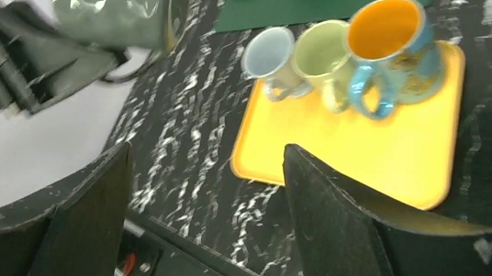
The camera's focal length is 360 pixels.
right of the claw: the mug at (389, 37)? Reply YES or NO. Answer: YES
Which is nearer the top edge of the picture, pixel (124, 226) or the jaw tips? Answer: The jaw tips are nearer the top of the picture than pixel (124, 226).
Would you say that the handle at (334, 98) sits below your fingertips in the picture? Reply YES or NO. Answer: NO.
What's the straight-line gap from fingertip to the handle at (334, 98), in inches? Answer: 13.1 inches from the fingertips.
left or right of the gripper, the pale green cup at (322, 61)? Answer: Going by the photo, right.
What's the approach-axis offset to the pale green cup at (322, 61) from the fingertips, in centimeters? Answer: 30.5 centimeters.
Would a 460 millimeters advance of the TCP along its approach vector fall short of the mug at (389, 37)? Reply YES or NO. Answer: NO
